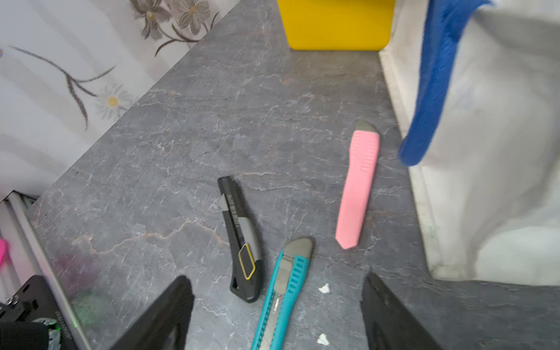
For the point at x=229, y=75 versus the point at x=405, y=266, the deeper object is the point at x=229, y=75.
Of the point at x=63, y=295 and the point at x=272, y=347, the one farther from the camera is the point at x=63, y=295.
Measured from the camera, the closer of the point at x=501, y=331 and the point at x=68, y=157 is the point at x=501, y=331.
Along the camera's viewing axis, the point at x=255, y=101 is 42.1cm out.
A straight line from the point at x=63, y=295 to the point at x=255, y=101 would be 38.4cm long.
